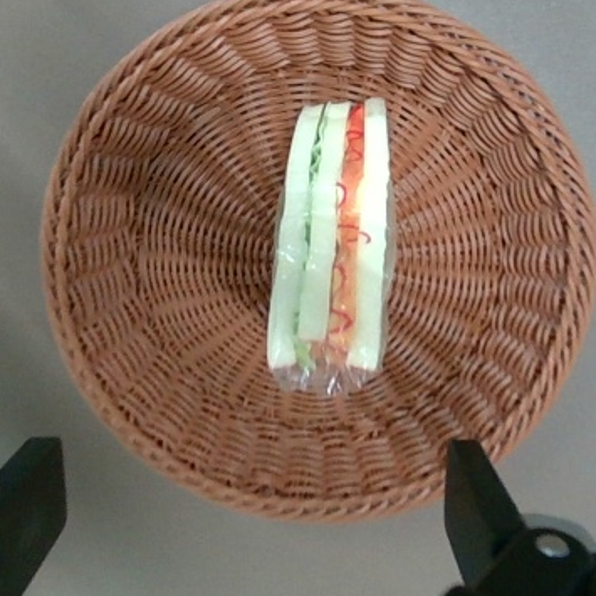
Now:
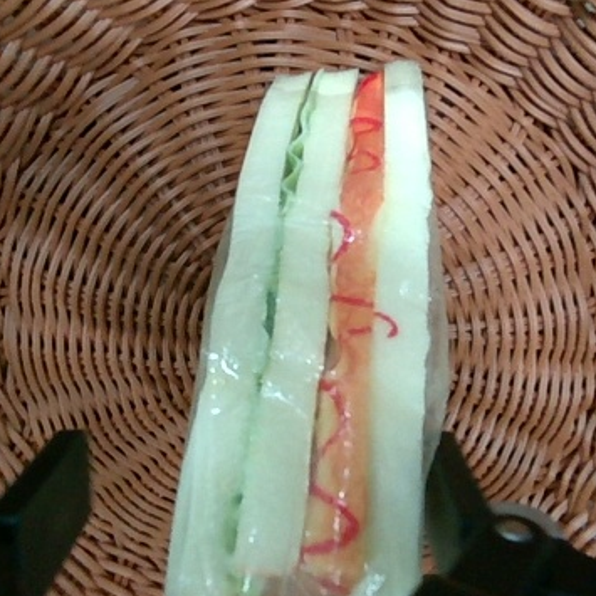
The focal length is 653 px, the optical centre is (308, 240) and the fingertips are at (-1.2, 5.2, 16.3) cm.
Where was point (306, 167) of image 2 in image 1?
[322, 159]
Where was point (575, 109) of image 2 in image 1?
[475, 122]
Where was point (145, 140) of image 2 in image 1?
[225, 143]
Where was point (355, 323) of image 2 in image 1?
[349, 236]
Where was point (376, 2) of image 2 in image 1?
[360, 61]
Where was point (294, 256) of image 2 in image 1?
[318, 205]
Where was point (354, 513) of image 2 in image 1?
[349, 317]
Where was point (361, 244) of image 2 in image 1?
[352, 198]
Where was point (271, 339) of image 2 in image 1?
[309, 244]
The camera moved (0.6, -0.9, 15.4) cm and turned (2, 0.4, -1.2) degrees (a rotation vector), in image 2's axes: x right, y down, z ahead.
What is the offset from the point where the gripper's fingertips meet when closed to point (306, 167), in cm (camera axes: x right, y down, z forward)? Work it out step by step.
Match in image 1: (322, 159)
Lens distortion: small, but the shift is too small to rely on once the turn is undone
Depth ≈ 16.9 cm
Right of the camera = (x - centre x) × depth / focal length = (306 - 308) × 16.9 / 653 = -0.1 cm
Down from the camera = (y - centre y) × depth / focal length = (167 - 240) × 16.9 / 653 = -1.9 cm
From the fingertips = (right, down, depth) - fingertips = (-0.1, -1.9, 16.9) - (-1.2, 5.2, 16.3) = (1.1, -7.1, 0.6) cm
Between the fingers? no
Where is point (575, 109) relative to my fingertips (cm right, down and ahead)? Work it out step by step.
Match in image 1: (475, 122)
Lens distortion: small
Corrected for the turn = (475, 122) rotated by (-2, -0.4, 1.2) degrees = (471, 149)
Parallax in x = 471 - 575 = -104 px
Pixels from centre = 471 - 308 = 163 px
Depth = (focal length × move right - pixels from centre × move ahead) / parallax = (653 × 0.6 - 163 × 15.4) / (-104) = (391.8 - 2510.2) / (-104) = -2118.4 / (-104) = 20.4 cm
Right of the camera = (x - centre x) × depth / focal length = (575 - 308) × 20.4 / 653 = 8.3 cm
Down from the camera = (y - centre y) × depth / focal length = (109 - 240) × 20.4 / 653 = -4.1 cm
From the fingertips = (right, down, depth) - fingertips = (8.3, -4.1, 20.4) - (-1.2, 5.2, 16.3) = (9.5, -9.3, 4.1) cm
Between the fingers? no
